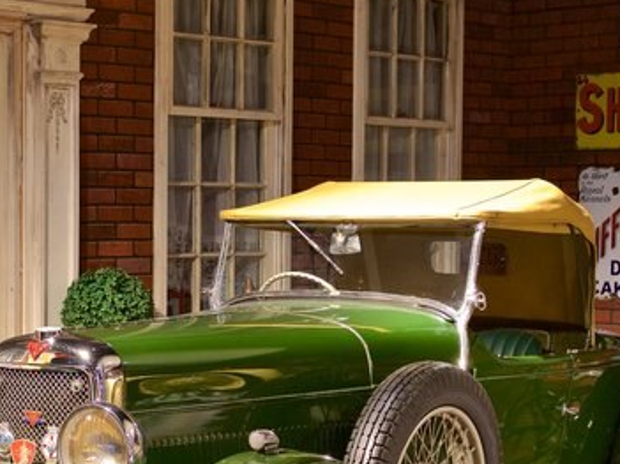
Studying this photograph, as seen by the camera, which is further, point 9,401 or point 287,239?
point 287,239

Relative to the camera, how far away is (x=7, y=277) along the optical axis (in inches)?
290

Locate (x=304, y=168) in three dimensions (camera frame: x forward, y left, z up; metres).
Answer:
(9.02, 0.03, 0.36)

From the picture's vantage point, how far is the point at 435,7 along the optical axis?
392 inches

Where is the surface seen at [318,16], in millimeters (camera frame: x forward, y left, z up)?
(9050, -42, 1203)

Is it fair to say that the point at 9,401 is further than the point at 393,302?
No

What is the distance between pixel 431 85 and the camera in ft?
32.6

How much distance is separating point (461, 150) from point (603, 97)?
89cm

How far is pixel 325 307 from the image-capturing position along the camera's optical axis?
20.1 ft

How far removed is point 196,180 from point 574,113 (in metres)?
2.78

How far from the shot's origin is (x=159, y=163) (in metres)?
8.11

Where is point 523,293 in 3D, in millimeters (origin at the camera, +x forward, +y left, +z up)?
(6923, -905, -267)

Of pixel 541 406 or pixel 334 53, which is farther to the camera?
pixel 334 53

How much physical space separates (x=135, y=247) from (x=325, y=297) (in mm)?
1952

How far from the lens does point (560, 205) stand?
21.4 feet

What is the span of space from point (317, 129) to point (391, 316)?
3231 mm

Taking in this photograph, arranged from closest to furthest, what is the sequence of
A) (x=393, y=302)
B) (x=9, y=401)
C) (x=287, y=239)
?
(x=9, y=401)
(x=393, y=302)
(x=287, y=239)

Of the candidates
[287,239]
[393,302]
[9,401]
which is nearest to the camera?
[9,401]

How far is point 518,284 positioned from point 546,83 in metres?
3.55

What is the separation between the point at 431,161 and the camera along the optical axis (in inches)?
392

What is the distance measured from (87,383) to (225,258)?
2.12m

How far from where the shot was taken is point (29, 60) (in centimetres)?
737

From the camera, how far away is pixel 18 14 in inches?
286
